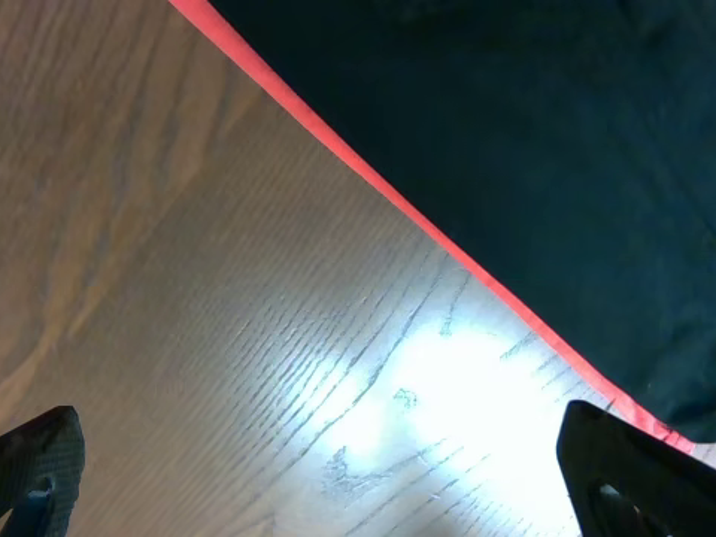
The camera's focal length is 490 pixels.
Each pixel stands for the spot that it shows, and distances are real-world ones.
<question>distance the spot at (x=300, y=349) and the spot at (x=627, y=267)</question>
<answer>It comes to 201 mm.</answer>
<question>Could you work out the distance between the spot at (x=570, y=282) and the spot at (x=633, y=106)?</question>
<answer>It's about 102 mm.</answer>
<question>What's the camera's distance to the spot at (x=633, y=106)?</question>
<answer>Estimated at 273 mm.</answer>
